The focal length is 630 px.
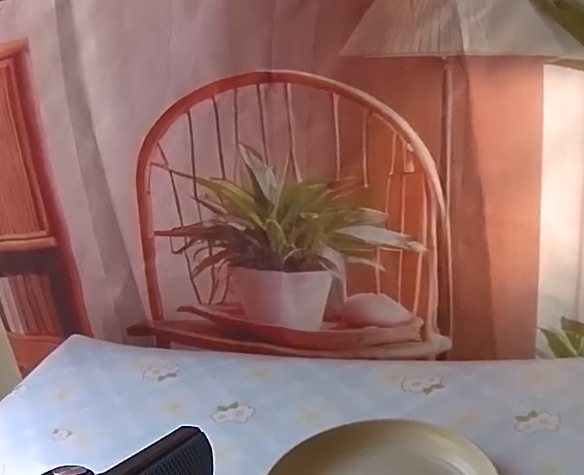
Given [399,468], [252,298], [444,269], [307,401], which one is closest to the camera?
[399,468]

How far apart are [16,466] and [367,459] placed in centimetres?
37.9

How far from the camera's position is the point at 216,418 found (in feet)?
2.195

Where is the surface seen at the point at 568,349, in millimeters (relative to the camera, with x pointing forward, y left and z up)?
(787, -363, -147)

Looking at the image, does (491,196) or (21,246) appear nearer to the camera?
(491,196)

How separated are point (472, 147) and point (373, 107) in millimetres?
124

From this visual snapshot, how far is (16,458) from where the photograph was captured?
638 mm

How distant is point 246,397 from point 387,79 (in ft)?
1.276

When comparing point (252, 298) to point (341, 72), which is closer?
point (341, 72)

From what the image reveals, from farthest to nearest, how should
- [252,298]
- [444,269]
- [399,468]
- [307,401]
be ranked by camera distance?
[252,298], [444,269], [307,401], [399,468]

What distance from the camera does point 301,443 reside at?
56.4cm

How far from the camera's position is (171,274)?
0.908 m

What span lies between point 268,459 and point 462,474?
18.7 cm

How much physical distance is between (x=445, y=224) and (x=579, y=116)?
0.679 ft

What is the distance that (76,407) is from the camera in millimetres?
721

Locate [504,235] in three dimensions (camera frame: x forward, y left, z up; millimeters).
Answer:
(752, -256, 3)

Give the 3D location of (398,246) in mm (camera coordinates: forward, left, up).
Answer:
(788, -131, -12)

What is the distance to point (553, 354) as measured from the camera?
2.614 feet

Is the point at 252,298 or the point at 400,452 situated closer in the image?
the point at 400,452

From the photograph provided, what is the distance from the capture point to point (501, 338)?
0.807 m

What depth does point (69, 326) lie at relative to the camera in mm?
1003

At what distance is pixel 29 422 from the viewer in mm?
701

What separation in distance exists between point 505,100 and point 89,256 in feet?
2.036
